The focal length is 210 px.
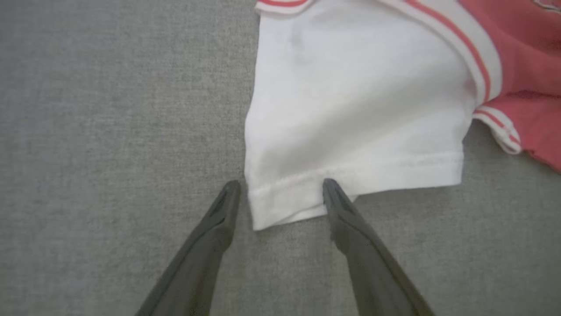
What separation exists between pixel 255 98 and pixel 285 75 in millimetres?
19

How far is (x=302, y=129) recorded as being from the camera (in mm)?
95

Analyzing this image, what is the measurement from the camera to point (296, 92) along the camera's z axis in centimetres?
10.1

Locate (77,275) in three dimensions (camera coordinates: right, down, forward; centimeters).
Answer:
(-8.1, 4.3, 8.1)

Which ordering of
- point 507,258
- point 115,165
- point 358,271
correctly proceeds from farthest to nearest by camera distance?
point 507,258 → point 115,165 → point 358,271

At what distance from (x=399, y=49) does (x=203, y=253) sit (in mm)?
115

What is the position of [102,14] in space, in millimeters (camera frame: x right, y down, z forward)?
(-94, -81, 108)

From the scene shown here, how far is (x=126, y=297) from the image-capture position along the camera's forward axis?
8.3 centimetres

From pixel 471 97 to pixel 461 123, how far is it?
16mm

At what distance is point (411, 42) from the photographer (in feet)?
0.31

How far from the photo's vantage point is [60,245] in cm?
8.2

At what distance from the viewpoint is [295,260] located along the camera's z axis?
0.319 feet

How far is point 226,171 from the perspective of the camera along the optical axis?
0.10 meters

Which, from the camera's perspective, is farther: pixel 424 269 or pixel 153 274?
pixel 424 269

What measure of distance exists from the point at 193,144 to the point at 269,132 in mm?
35

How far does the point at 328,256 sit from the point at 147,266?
0.08 m

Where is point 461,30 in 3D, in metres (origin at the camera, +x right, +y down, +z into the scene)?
(0.080, -0.061, 0.090)

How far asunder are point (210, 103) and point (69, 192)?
0.233 feet

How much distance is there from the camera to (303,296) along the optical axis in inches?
3.78

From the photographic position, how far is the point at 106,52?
10.2 cm

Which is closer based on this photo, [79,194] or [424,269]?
[79,194]

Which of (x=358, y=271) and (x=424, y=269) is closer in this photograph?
(x=358, y=271)

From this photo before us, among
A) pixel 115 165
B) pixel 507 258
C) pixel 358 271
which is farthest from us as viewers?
pixel 507 258
